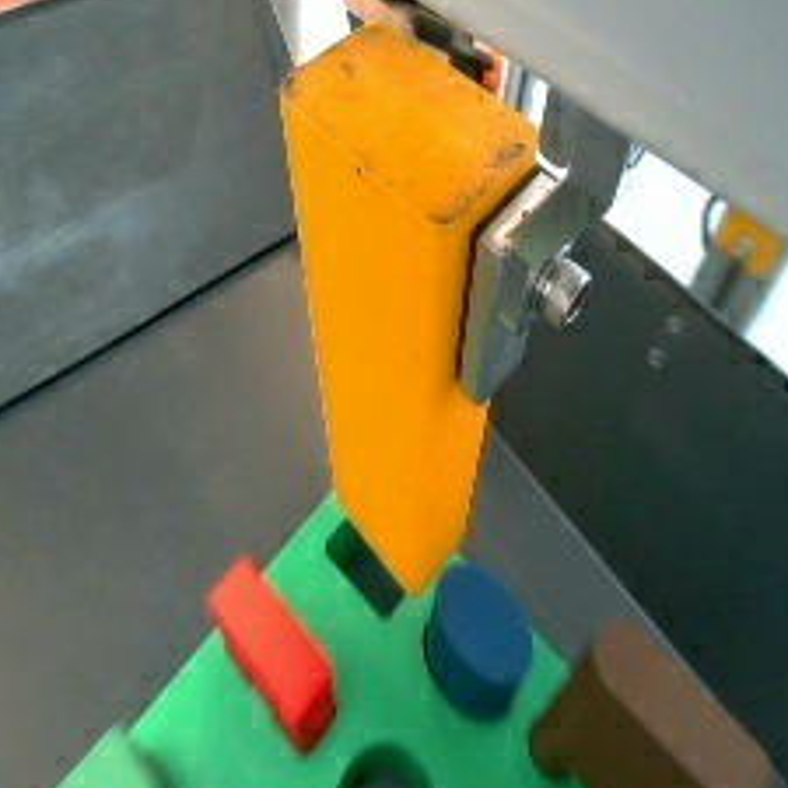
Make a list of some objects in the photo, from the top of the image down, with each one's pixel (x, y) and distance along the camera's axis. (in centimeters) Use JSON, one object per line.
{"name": "red block", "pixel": [257, 628], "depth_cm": 25.5}
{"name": "blue cylinder", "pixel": [478, 635], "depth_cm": 26.0}

